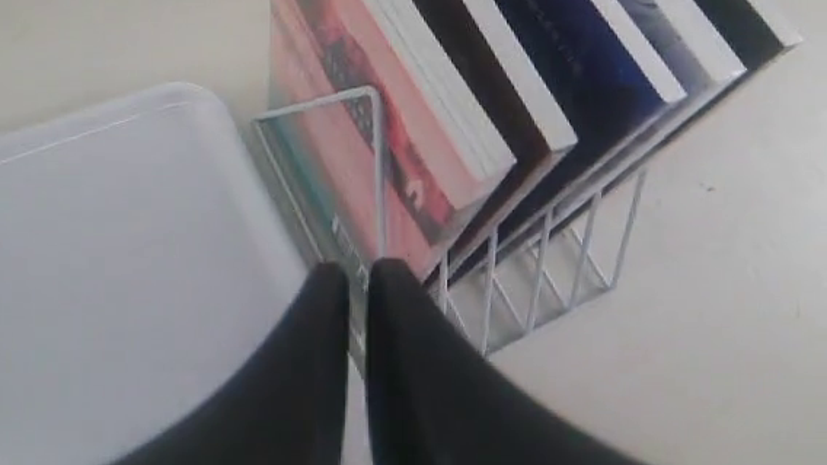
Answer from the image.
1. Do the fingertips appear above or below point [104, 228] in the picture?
Below
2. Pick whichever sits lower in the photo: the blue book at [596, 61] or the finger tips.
The finger tips
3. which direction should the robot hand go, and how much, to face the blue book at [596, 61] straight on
Right 3.5 inches, then up 0.3 inches
